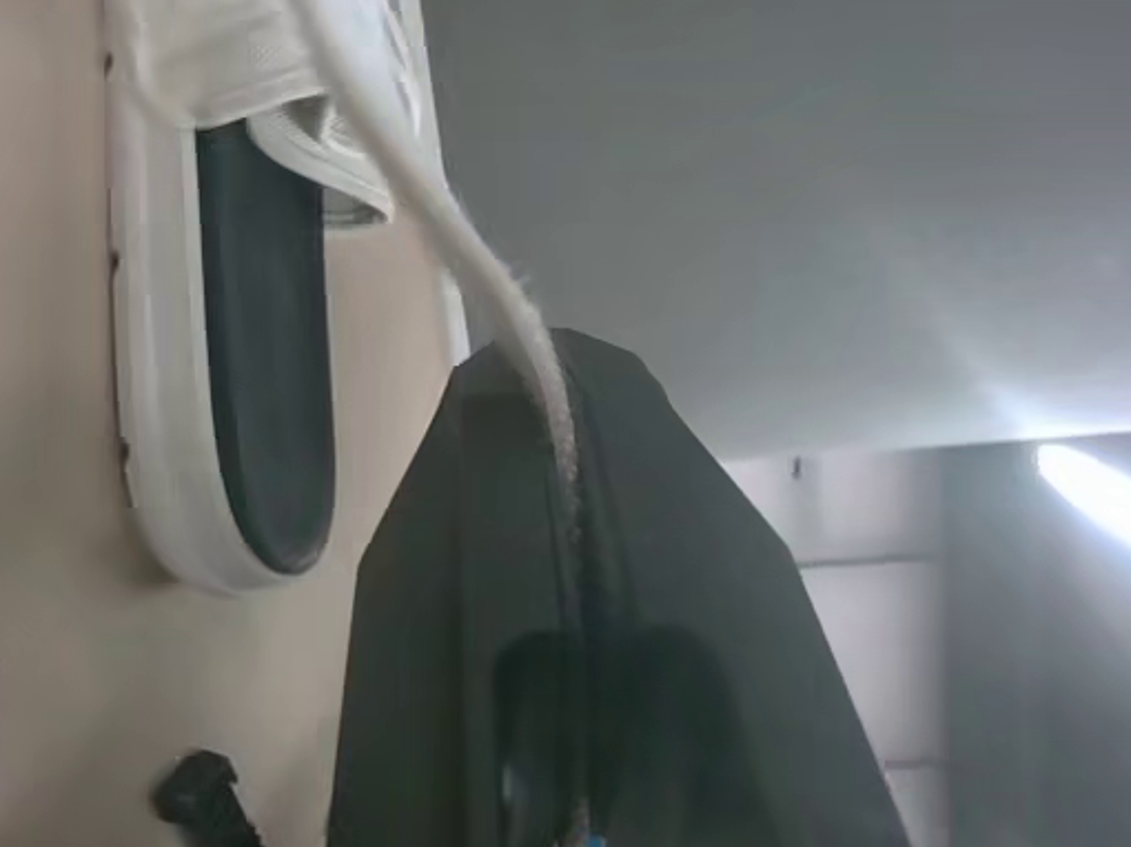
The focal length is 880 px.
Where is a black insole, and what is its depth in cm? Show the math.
Position in the image: (260, 213)
Endpoints: (257, 148), (279, 571)
Size in pixels = √((279 − 257)² + (571 − 148)²) = 424 px
Physical size ≈ 11.9 cm
Depth = focal length × physical size / size in pixels = 880 × 11.9 / 424 = 24.7 cm
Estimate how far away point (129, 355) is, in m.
0.207
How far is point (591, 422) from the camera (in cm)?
7.1
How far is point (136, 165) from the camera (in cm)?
21.4
